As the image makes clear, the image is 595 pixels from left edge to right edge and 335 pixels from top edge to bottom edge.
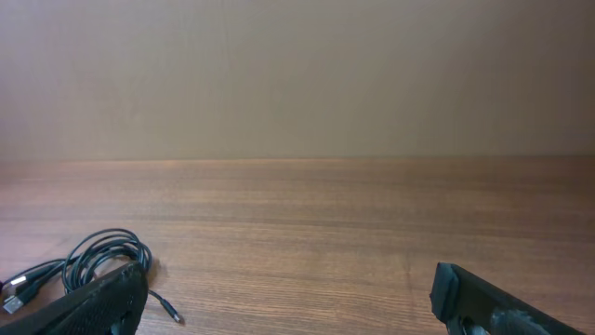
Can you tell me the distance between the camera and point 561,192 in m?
0.448

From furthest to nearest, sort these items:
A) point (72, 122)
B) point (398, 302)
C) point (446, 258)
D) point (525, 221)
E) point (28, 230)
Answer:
point (72, 122), point (28, 230), point (525, 221), point (446, 258), point (398, 302)

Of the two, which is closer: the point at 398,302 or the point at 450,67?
the point at 398,302

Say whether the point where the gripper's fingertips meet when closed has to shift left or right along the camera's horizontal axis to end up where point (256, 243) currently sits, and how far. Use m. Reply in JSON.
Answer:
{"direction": "left", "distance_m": 0.051}

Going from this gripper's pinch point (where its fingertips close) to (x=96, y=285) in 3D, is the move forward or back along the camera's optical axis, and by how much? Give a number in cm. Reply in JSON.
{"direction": "back", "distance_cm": 2.2}

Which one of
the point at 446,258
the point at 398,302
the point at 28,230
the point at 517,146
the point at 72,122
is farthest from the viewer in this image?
the point at 72,122

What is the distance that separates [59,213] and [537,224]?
28.61 inches

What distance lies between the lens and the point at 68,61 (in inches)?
24.33

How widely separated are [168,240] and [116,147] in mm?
397

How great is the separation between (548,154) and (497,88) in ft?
0.557

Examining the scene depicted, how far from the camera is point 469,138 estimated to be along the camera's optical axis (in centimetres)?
56.5

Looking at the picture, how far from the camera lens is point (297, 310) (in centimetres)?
30.0

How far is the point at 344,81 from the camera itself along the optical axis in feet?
1.810

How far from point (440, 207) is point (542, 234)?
120mm

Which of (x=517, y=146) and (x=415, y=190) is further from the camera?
(x=517, y=146)

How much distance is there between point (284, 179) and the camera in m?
0.557

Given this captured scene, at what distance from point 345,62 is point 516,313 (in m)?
0.521

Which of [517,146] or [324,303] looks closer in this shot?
[324,303]

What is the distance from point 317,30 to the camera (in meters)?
0.518

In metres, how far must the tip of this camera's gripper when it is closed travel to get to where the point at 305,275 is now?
0.261

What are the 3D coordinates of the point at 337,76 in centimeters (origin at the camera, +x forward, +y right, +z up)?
(54.9, 7.9, 16.4)

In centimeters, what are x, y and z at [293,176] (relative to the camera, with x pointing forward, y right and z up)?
(56.6, -0.2, -1.8)

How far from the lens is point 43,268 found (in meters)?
0.369

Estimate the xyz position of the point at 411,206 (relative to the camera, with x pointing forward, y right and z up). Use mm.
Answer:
(447, 173, -59)

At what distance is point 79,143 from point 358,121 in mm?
648

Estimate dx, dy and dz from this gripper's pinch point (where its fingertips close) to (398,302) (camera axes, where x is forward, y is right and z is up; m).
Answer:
(0.203, 0.103, -0.101)

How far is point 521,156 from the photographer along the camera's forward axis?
0.562 m
